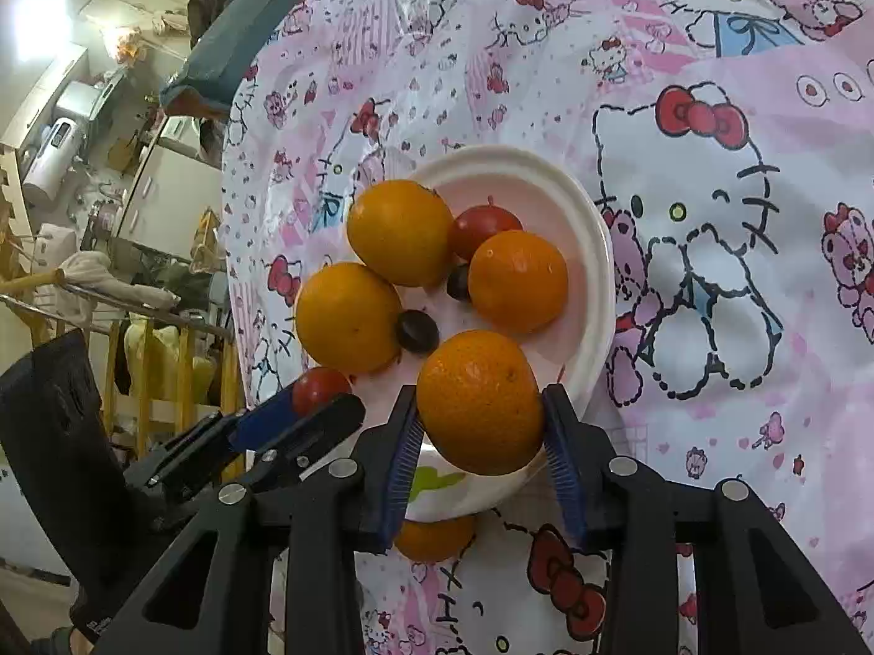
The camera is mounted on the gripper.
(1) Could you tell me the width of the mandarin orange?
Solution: 0.034m
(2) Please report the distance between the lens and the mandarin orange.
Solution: 0.096m
